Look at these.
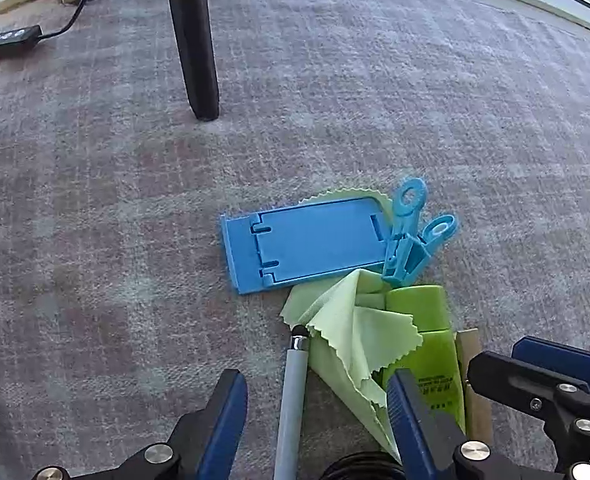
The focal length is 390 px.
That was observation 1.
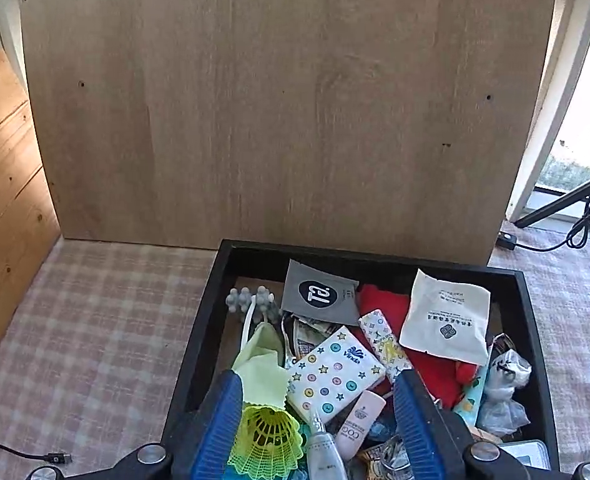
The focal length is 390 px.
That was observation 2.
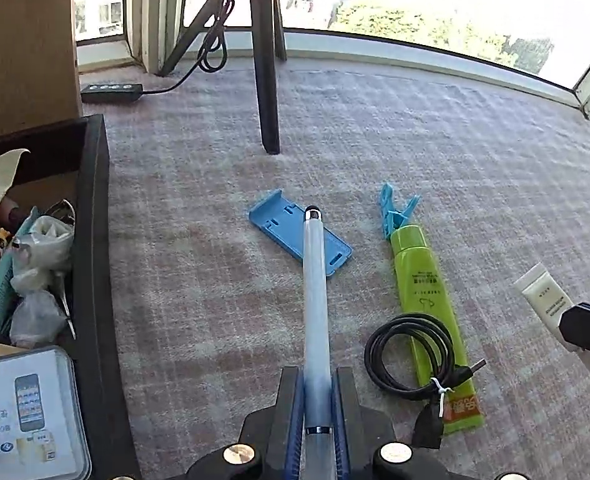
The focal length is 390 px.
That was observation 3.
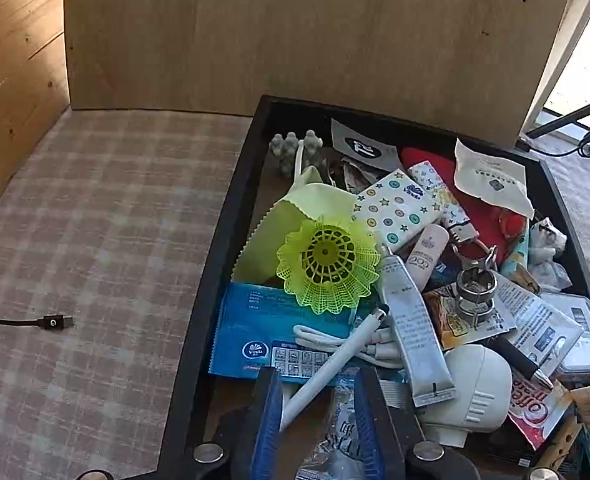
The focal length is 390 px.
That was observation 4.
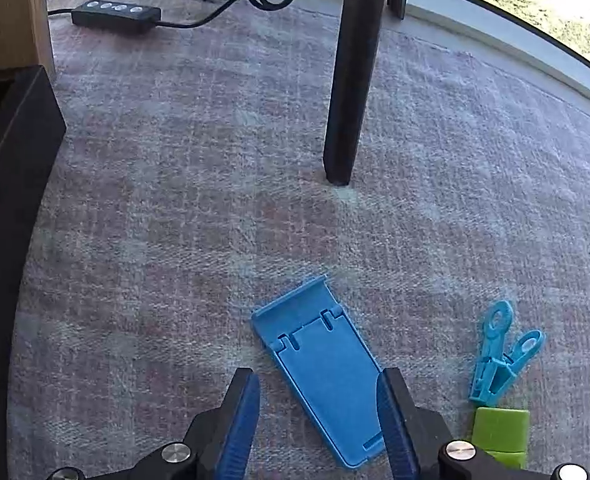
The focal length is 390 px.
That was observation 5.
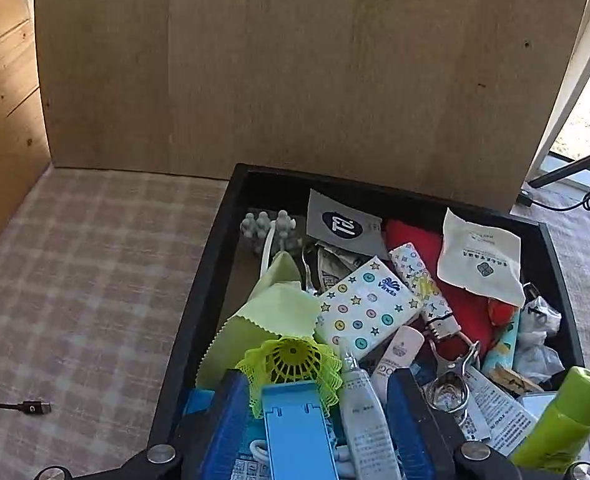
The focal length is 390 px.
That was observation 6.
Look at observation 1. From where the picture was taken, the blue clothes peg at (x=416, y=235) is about 166 mm away.
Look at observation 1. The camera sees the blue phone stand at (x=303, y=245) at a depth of 172 mm.
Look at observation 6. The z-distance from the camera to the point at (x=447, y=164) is 360 mm.
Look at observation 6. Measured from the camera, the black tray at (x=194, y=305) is 254 mm away.
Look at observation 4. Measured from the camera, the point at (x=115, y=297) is 268 mm away.
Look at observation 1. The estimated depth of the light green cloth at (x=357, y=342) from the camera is 135 mm.
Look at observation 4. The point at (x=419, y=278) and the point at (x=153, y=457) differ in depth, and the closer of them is the point at (x=153, y=457).
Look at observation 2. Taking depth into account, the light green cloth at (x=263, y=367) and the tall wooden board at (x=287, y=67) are 255 mm apart.
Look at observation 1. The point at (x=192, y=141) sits 188 mm from the camera.
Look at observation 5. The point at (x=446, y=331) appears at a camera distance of 169 mm.
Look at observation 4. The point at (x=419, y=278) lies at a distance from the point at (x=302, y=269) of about 78 mm.
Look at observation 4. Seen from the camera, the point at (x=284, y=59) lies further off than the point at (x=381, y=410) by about 280 mm.
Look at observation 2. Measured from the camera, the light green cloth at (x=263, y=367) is 274 mm away.
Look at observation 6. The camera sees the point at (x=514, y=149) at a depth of 337 mm.
